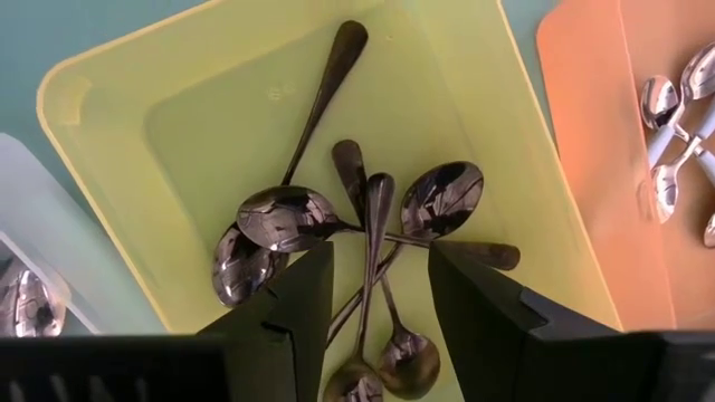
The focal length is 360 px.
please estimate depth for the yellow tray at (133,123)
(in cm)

18.8 cm

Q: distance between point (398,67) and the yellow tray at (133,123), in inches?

5.8 in

